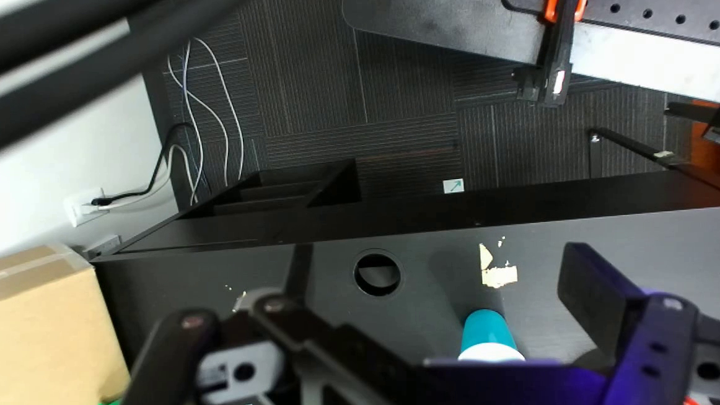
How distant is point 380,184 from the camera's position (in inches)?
57.68

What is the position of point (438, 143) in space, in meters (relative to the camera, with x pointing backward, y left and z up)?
(-1.397, -0.239, 0.179)

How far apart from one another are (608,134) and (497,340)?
90.2 cm

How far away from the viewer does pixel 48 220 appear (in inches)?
43.54

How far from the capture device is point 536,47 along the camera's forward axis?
605 mm

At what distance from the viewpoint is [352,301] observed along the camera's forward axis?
0.73 metres

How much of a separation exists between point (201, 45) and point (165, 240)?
83.1cm

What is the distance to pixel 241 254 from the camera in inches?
29.18

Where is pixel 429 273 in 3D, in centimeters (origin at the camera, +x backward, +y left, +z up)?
(-69.4, -10.5, -10.9)

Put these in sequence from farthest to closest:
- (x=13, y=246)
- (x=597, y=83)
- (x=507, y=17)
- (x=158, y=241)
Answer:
(x=597, y=83) → (x=13, y=246) → (x=158, y=241) → (x=507, y=17)

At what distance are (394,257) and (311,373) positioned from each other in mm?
610

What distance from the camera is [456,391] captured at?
8.3cm

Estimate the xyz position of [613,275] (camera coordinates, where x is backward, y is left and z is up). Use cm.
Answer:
(-13.3, -7.3, -2.1)

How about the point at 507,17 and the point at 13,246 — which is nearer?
the point at 507,17

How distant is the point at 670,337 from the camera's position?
97 millimetres

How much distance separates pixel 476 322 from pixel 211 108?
116.9 cm

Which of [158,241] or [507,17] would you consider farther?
[158,241]

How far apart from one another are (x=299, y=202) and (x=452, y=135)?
58.4cm

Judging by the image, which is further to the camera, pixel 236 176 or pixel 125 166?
pixel 236 176

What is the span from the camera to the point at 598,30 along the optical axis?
1.880 ft

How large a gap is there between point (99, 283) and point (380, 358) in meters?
0.88

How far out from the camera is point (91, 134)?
49.66 inches

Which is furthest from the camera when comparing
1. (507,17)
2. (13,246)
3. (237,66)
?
(237,66)
